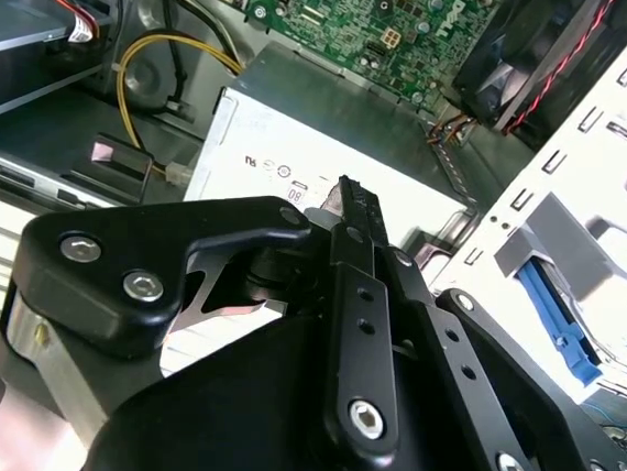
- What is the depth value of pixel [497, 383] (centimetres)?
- approximately 9.5 cm
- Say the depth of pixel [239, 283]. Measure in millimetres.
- approximately 111 mm
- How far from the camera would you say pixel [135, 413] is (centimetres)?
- approximately 5.8 cm
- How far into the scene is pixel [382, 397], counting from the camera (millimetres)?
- approximately 67 mm
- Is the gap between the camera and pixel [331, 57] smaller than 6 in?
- no
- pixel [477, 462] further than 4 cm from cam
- yes
